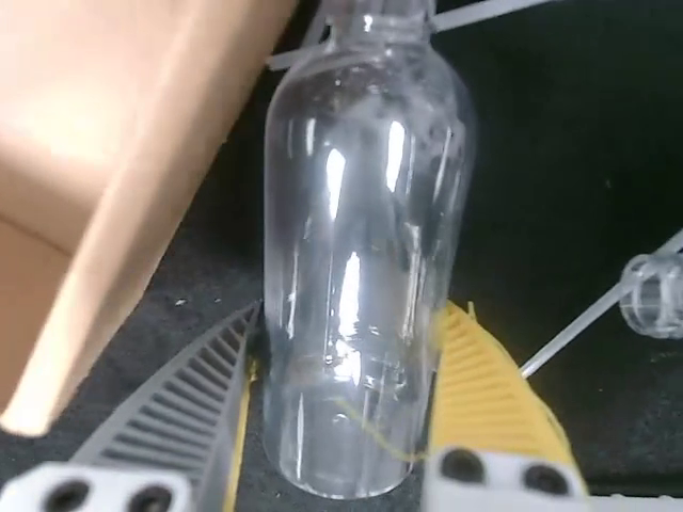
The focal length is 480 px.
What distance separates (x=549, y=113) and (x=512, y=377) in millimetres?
66

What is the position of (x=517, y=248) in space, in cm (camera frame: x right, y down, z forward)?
(5.2, 0.0, 13.4)

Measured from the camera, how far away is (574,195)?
12.8 centimetres

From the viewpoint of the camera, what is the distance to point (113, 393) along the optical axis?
0.161m

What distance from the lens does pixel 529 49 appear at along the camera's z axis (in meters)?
0.117

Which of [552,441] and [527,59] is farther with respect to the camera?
[527,59]

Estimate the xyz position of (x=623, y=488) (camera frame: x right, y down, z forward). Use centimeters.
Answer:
(9.7, 7.8, 15.9)

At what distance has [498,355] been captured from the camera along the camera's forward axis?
0.353ft

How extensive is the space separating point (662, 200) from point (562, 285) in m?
0.033

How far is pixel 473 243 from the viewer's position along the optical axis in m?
0.134

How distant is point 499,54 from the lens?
0.387ft

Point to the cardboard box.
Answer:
[118,181]

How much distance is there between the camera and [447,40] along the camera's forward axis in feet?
0.386

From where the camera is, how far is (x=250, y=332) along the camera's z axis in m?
0.116

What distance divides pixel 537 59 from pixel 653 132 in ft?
0.117

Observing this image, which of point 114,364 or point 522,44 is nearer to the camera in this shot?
point 522,44

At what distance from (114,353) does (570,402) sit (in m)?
0.143

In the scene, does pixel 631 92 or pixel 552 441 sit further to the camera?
pixel 631 92
